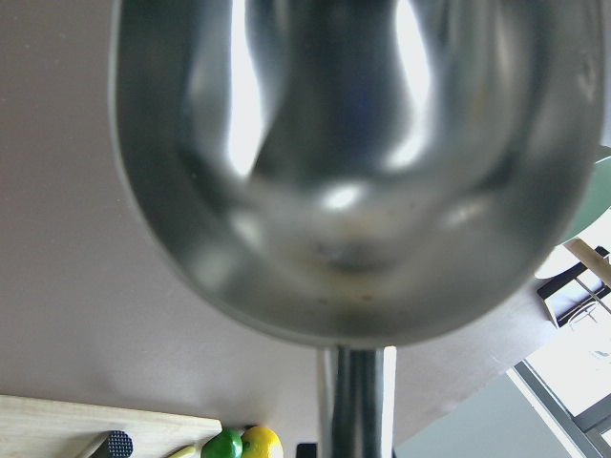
Depth-wise, how much farther is the surface at 218,284 than the surface at 351,406, in metres? Roughly is fine.
=> Roughly 0.06 metres.
Estimate the camera's range to the surface at 420,239. In metres, please. Roughly is fine.
=> Estimated at 0.16 metres.
Which of these is closer to the viewer: the surface at 428,252 or the surface at 101,296?
=> It looks like the surface at 428,252 is nearer.
Please report the distance between the lens and the surface at 349,288. In metres, please. Roughly is fine.
=> Roughly 0.15 metres from the viewpoint.
Distance from camera to the surface at 12,392: does it exceed 0.56 metres? Yes or no?
=> No.
What distance is there between the surface at 420,239 and the surface at 101,296, in metres? Roughly is fine.
=> Close to 0.29 metres.
